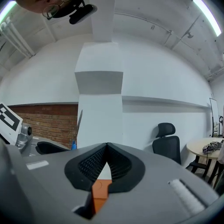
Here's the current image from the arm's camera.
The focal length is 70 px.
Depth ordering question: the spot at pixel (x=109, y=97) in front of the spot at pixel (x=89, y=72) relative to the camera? no
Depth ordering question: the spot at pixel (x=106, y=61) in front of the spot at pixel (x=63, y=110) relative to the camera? yes
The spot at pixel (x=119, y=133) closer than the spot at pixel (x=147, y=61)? yes
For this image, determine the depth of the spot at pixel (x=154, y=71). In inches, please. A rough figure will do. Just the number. 29
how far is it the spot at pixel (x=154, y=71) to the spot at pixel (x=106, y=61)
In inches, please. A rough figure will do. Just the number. 27
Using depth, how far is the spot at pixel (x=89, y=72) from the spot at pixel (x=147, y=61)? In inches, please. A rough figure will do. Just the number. 35
